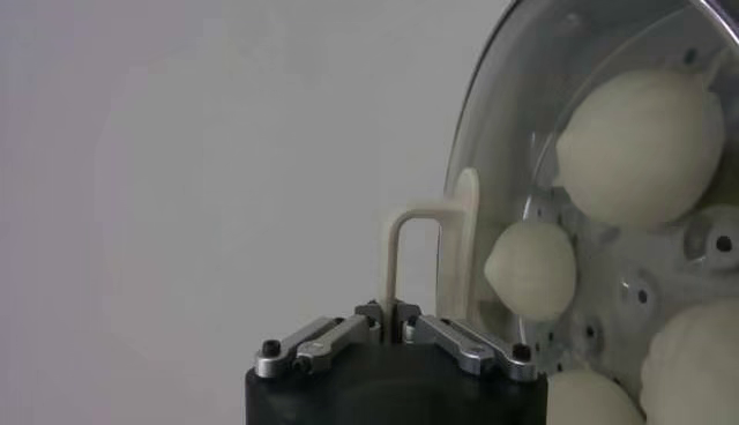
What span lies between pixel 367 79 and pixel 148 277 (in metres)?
0.369

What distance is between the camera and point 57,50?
1.419 feet

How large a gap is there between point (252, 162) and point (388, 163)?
16.9cm

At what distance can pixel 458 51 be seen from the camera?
1.533ft

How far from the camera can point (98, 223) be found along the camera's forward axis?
0.460 m

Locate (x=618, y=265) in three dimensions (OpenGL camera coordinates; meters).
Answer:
(0.141, -0.029, -0.215)

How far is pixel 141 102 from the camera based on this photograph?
448 millimetres

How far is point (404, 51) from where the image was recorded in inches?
18.29

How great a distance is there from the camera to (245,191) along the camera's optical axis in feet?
1.542

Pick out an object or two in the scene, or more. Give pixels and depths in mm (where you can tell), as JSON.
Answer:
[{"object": "perforated tray", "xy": [629, 295], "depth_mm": 206}, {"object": "round glass lid", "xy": [491, 111]}]

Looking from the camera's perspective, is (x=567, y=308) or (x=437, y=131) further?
(x=437, y=131)

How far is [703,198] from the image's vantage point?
0.168m

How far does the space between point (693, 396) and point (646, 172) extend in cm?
8.5

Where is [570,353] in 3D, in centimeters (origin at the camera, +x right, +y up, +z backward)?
(13.3, -9.3, -25.1)

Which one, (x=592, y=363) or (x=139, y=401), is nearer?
(x=592, y=363)

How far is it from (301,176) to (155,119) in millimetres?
186

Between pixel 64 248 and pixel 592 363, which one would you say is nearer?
pixel 592 363

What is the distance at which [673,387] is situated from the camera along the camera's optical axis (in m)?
0.132
